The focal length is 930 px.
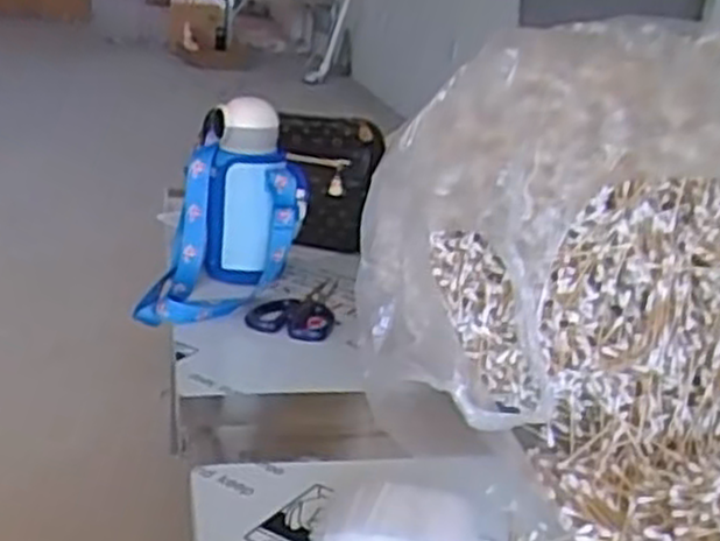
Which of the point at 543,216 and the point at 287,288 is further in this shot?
the point at 287,288

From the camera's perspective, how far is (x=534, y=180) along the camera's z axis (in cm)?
76.2

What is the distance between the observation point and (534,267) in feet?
2.471

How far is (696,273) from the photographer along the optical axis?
0.753 metres

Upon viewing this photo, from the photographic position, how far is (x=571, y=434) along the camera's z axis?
0.780 meters

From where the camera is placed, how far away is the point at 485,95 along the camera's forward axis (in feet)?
2.687

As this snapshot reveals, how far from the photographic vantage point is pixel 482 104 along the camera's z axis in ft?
2.716

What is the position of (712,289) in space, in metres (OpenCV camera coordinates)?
(0.285, 0.016, 0.749)

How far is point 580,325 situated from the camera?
74.9 centimetres

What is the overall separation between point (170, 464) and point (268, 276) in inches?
23.02

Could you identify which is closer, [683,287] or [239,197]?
[683,287]

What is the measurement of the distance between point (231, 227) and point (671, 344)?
0.518 meters

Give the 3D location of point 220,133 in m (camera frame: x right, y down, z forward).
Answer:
(-0.157, -0.154, 1.049)

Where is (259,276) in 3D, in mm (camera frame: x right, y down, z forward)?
(-117, 8, 1082)

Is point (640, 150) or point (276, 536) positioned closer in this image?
point (276, 536)

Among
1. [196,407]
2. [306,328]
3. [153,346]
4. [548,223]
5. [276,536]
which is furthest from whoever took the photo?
[153,346]

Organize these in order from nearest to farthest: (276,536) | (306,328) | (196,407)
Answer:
1. (276,536)
2. (196,407)
3. (306,328)

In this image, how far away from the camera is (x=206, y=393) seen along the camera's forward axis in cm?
84.3

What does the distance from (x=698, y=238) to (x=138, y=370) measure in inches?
55.46

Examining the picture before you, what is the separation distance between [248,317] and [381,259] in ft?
0.777

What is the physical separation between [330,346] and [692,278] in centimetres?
36.2

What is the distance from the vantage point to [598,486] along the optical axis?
0.700 meters

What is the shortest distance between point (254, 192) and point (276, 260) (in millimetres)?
82
